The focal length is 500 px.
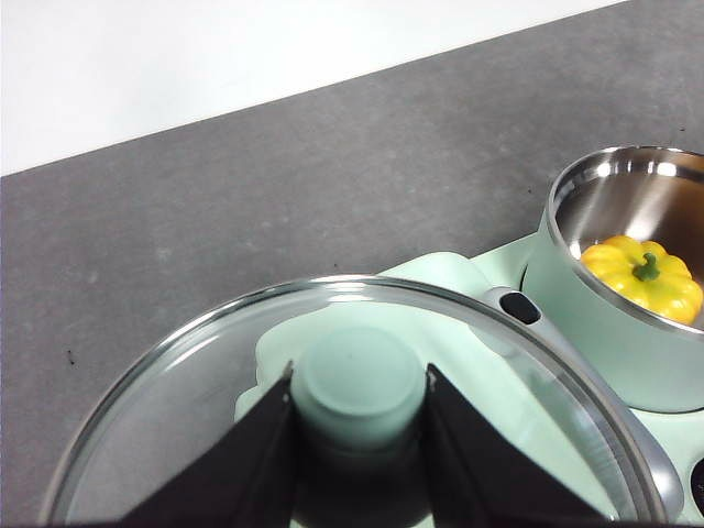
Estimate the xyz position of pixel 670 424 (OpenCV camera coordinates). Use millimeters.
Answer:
(191, 98, 308)

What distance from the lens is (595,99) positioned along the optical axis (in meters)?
0.632

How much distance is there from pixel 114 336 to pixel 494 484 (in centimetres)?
41.2

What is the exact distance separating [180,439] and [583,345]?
23.9cm

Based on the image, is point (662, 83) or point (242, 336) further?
point (662, 83)

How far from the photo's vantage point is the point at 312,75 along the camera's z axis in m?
0.643

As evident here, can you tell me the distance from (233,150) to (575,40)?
0.520m

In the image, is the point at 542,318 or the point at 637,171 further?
the point at 637,171

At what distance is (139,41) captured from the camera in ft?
1.699

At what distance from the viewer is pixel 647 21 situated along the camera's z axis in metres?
0.760

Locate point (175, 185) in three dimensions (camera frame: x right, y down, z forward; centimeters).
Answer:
(-19.8, -8.5, 53.8)

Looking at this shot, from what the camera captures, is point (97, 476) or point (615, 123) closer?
point (97, 476)

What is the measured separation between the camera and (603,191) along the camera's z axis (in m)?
0.335

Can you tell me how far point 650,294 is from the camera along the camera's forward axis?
1.022 ft

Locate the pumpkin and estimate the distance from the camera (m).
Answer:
[644,276], 0.317 m

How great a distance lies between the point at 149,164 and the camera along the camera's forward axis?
1.838ft

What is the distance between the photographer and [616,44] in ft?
2.358

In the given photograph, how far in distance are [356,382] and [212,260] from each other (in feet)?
1.286

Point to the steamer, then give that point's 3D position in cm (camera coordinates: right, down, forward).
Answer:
(592, 319), at (13.1, 3.1, 28.4)
